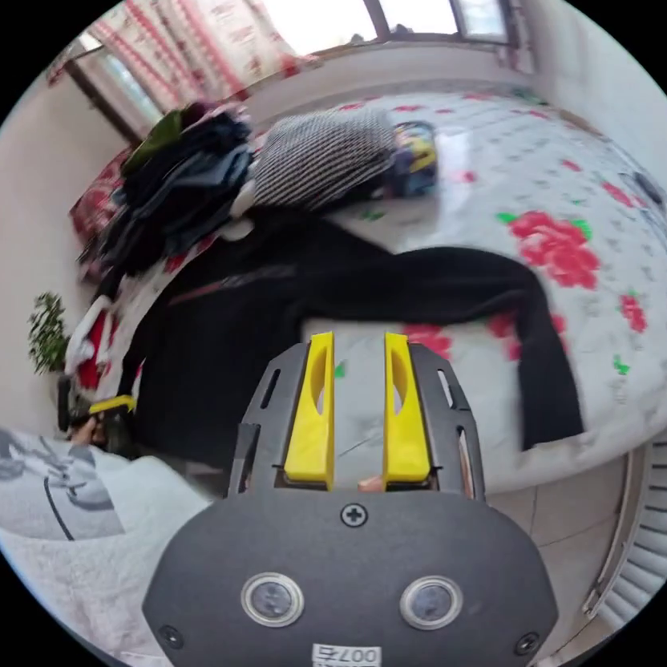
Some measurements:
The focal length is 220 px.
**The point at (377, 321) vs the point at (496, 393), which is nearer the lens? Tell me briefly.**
That would be the point at (496, 393).

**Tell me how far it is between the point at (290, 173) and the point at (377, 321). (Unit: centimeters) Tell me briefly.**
They're about 33.0 cm apart.

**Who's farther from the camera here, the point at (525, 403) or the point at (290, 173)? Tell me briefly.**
The point at (290, 173) is more distant.

